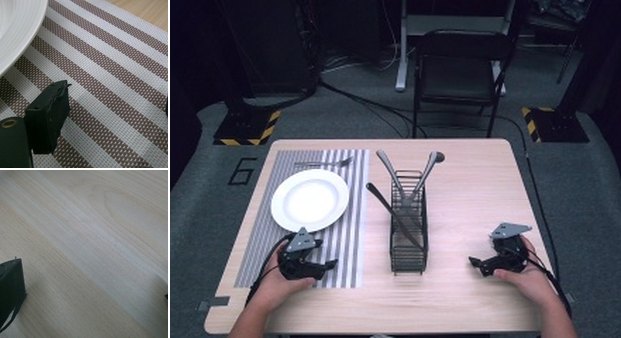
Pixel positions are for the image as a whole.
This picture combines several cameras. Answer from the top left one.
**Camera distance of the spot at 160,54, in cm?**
12.1 cm

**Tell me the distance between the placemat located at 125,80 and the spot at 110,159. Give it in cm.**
5.6 cm

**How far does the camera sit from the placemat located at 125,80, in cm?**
11.3 cm

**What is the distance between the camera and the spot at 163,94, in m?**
0.103 m

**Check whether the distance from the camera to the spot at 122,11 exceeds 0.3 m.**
no

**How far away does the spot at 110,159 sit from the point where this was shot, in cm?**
8.8 cm

